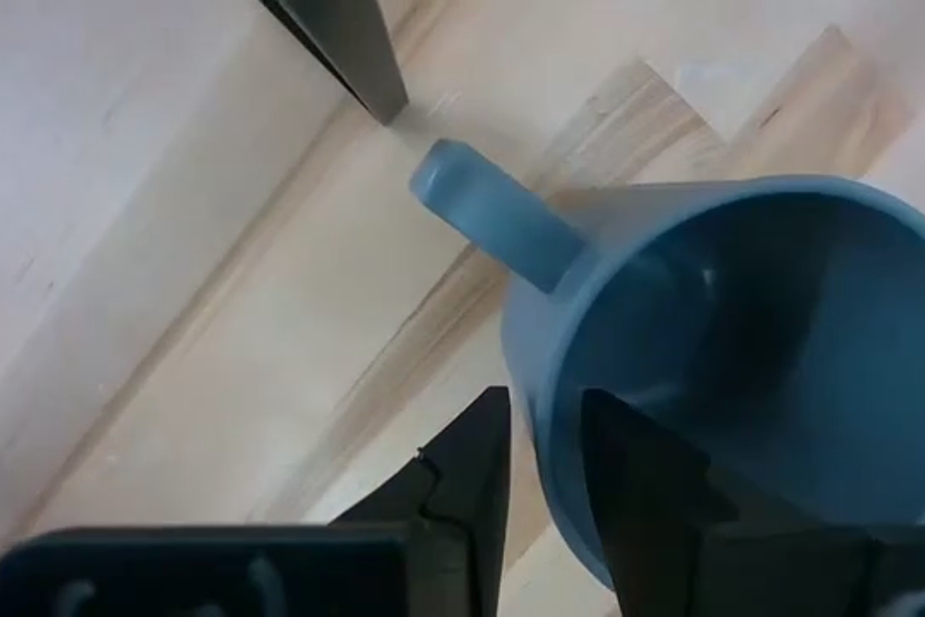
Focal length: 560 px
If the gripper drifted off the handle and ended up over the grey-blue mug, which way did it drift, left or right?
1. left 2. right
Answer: 2
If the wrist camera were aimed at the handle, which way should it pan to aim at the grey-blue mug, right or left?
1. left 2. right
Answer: 2
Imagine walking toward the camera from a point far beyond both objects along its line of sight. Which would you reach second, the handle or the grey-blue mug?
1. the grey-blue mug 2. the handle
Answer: 2
